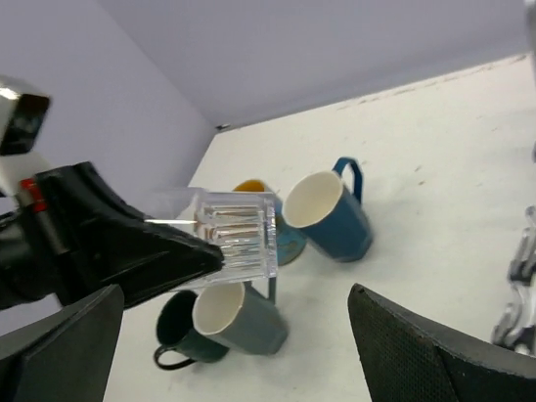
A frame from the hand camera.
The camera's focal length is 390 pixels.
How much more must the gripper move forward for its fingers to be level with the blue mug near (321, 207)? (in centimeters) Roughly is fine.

around 24 centimeters

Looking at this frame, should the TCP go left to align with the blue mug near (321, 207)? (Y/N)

N

